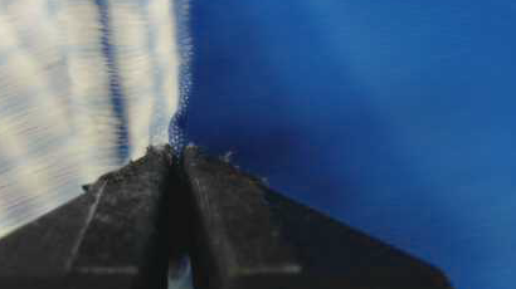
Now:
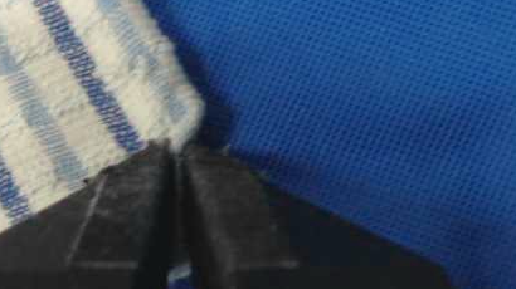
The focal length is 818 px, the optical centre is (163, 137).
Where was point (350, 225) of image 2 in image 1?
on the gripper
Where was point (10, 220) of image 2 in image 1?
on the gripper
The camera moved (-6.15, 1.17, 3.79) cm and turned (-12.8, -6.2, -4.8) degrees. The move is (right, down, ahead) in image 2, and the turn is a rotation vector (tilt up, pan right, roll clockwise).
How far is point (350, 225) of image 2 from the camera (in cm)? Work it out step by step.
Same point in image 1: it moves with the camera, so can't triangulate
Depth ≈ 11.4 cm
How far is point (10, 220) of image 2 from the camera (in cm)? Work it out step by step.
Same point in image 1: it moves with the camera, so can't triangulate
Depth ≈ 11.5 cm
